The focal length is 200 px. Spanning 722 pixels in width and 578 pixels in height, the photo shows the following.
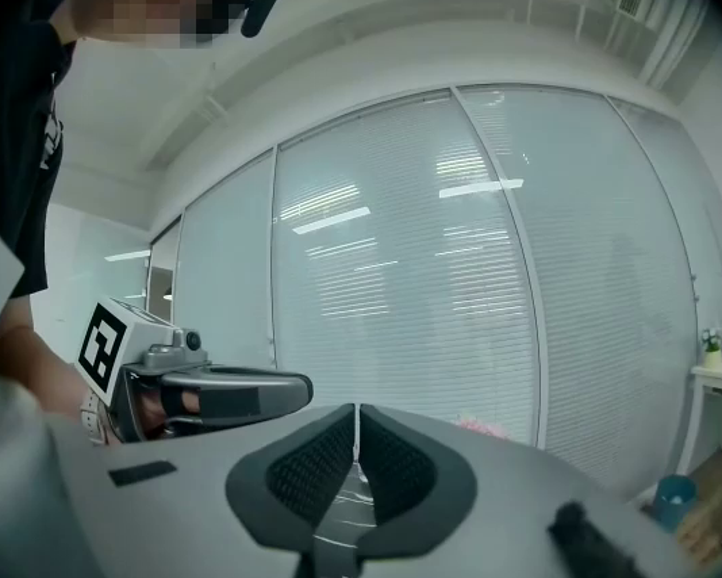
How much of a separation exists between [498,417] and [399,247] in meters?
0.76

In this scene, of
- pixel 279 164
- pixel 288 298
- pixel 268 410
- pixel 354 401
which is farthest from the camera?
pixel 279 164

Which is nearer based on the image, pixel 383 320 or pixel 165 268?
pixel 383 320

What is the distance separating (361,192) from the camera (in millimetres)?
901

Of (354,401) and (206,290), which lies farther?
(206,290)

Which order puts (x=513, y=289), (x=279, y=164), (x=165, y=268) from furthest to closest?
(x=165, y=268)
(x=279, y=164)
(x=513, y=289)

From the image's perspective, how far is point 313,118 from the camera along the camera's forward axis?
1097mm

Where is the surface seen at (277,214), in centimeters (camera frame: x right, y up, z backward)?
(-45.0, 41.1, -104.3)

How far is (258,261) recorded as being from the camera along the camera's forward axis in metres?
1.02

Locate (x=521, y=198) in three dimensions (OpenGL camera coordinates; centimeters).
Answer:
(63.7, 37.0, -66.9)

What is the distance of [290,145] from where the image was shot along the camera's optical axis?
1127 millimetres

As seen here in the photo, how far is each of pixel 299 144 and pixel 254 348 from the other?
1.23 meters

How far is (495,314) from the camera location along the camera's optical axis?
655 millimetres

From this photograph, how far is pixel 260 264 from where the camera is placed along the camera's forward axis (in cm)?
101.8

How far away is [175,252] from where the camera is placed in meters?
1.46

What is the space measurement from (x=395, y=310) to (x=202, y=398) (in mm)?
708

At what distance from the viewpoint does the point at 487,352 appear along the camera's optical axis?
64.4 cm

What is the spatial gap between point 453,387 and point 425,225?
629 mm

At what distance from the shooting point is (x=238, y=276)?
1063 mm

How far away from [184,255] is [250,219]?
0.80m

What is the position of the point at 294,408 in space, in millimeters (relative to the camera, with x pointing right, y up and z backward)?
(-48, -85, -128)

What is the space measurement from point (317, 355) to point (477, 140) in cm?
121.5

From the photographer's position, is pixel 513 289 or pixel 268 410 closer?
pixel 268 410
